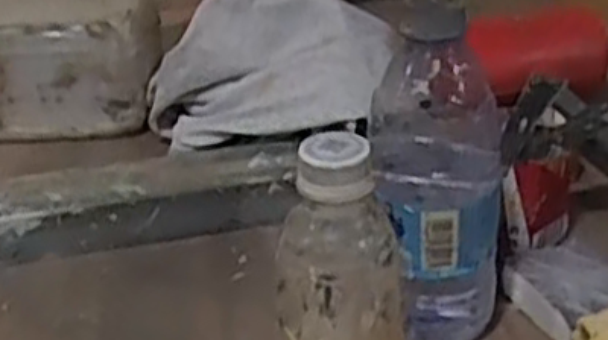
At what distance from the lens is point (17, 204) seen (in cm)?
66.6

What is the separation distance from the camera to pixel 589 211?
2.228 feet

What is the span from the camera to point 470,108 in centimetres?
50.9

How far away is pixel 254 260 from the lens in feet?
2.089

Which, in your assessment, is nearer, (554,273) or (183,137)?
(554,273)

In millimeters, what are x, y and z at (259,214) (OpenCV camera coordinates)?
(-30, 30, 671)

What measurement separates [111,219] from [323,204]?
0.280 meters

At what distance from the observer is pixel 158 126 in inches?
31.77

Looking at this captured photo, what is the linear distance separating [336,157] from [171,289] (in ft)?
0.828

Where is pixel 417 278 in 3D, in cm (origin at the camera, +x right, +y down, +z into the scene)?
(6.0, 5.7, 52.5)

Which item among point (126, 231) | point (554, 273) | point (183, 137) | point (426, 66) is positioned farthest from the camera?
point (183, 137)

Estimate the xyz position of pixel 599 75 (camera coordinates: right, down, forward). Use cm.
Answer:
(24.6, -7.9, 84.1)

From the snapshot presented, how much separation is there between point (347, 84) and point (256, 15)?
11.6 centimetres

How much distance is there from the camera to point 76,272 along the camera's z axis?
647 millimetres

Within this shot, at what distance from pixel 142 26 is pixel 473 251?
0.404 m

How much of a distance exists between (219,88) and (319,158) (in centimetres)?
37.6

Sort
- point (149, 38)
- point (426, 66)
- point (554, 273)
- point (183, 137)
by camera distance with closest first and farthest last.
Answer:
1. point (426, 66)
2. point (554, 273)
3. point (183, 137)
4. point (149, 38)

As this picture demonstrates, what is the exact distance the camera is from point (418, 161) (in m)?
0.500

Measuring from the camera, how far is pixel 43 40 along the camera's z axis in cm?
78.5

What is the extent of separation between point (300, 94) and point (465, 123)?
21.2 centimetres

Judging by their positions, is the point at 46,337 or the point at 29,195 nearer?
the point at 46,337

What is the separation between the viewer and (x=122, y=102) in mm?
811

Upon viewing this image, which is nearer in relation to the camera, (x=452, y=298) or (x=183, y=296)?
(x=452, y=298)
